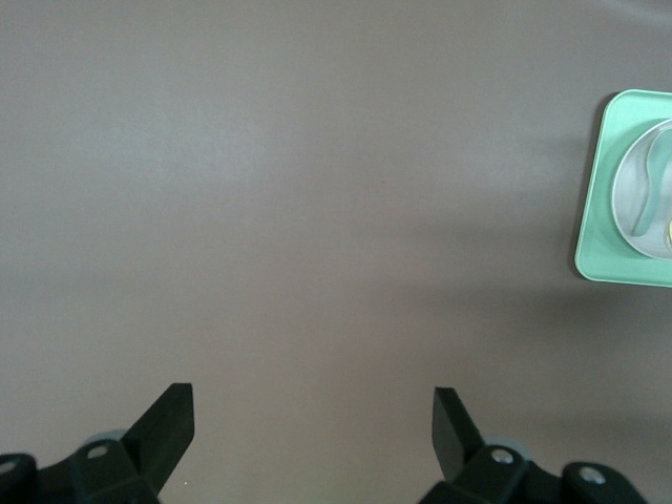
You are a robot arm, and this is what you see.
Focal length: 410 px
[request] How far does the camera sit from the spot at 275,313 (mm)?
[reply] 596
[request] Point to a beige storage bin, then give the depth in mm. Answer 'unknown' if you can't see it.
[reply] unknown
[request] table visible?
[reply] Yes.
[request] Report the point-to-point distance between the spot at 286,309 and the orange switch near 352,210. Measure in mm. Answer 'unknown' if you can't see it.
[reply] unknown
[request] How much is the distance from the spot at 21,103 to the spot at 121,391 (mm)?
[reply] 425
